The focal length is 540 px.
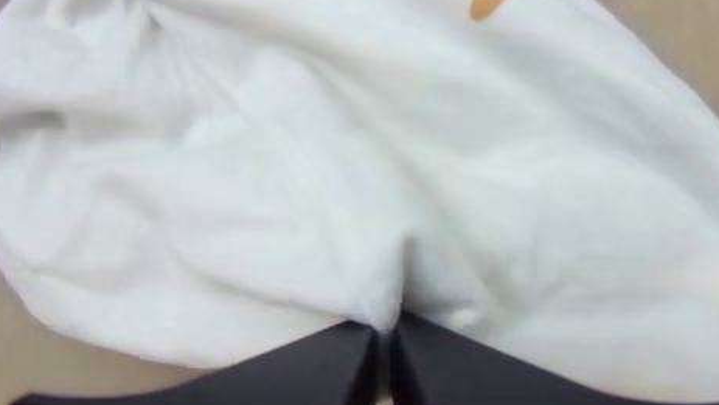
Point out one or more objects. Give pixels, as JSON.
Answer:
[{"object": "shirt", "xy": [233, 205]}]

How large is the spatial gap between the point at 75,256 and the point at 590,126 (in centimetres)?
15.2

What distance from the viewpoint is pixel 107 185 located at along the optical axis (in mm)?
141

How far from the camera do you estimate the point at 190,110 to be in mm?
143

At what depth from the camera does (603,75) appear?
132 millimetres

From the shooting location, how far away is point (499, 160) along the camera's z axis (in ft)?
0.445

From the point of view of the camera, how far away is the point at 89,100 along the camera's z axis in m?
0.142

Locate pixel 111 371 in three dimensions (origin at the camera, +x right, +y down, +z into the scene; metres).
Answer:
(-0.089, 0.061, 0.170)

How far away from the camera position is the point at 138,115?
0.466ft

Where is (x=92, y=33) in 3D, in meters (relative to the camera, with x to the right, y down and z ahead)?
(-0.086, -0.053, 0.149)

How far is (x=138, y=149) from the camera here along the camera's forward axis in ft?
0.466

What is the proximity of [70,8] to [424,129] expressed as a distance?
12.3 cm

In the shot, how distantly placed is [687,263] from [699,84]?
0.075m

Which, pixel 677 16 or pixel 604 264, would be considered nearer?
pixel 604 264

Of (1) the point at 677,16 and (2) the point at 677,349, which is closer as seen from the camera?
(2) the point at 677,349

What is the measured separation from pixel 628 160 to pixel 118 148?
0.144 metres

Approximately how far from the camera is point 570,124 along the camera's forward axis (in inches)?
5.33
